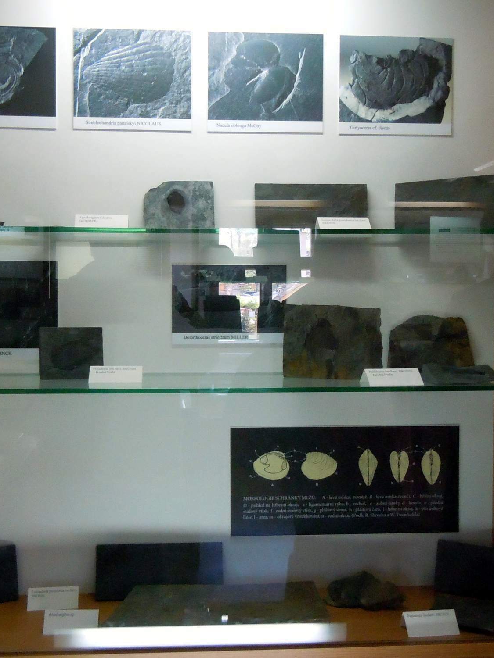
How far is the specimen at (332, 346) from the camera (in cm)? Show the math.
Endpoints: (283, 341), (382, 342)
Actual size ≈ 17.3 cm
Size in pixels = √((382 - 283)² + (342 - 341)²) = 99 px
Focal length ≈ 760 px
Depth = focal length × actual size / size in pixels = 760 × 17.3 / 99 = 132.8 cm
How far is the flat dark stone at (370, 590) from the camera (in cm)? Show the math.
Endpoints: (327, 588), (404, 595)
Actual size ≈ 13.8 cm
Size in pixels = √((404 - 327)² + (595 - 588)²) = 77 px
Depth = focal length × actual size / size in pixels = 760 × 13.8 / 77 = 136.2 cm
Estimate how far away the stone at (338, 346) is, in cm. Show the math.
Endpoints: (282, 344), (382, 344)
Actual size ≈ 17.4 cm
Size in pixels = 382 - 282 = 100 px
Depth = focal length × actual size / size in pixels = 760 × 17.4 / 100 = 132.2 cm
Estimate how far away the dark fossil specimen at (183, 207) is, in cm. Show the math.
Endpoints: (143, 204), (213, 204)
Actual size ≈ 10.9 cm
Size in pixels = 213 - 143 = 70 px
Depth = focal length × actual size / size in pixels = 760 × 10.9 / 70 = 118.3 cm
